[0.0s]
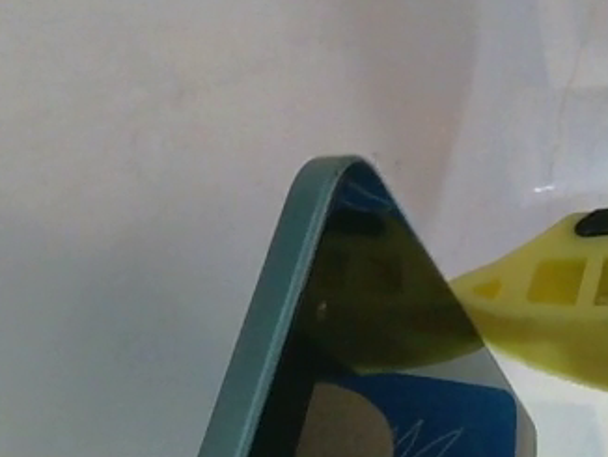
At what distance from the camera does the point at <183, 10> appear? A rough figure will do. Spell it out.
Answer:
One hundred sixty-nine millimetres
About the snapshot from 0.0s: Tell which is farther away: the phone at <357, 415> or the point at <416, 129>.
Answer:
The point at <416, 129>
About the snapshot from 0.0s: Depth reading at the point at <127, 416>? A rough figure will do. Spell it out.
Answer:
One hundred fifty millimetres
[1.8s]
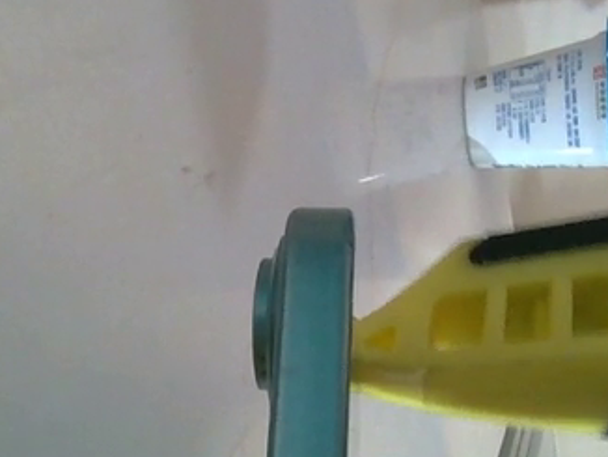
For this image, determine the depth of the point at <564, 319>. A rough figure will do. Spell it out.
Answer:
One hundred twenty millimetres
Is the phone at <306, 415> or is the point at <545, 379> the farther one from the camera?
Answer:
The point at <545, 379>
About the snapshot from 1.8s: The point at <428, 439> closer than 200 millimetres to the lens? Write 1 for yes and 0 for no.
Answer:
0
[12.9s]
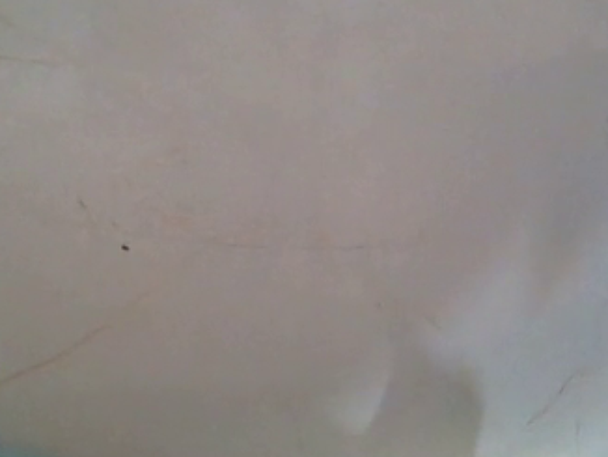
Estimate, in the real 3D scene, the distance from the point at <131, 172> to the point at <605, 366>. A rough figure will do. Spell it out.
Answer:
Two hundred two millimetres
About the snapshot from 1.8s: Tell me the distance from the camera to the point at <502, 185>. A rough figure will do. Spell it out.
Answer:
Six hundred four millimetres
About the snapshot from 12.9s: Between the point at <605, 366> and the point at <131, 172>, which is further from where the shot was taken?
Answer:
The point at <605, 366>
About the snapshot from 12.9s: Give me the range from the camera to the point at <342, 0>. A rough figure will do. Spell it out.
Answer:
One hundred fifty-seven millimetres
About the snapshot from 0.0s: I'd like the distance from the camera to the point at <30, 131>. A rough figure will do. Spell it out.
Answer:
One hundred thirty-seven millimetres
